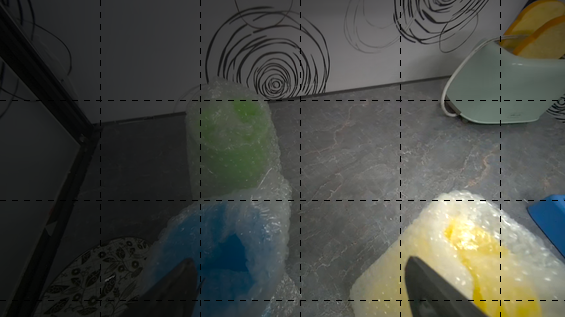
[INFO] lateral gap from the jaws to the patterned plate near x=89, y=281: Left 24.1 cm.
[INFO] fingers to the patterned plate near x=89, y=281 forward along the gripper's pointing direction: 9.3 cm.
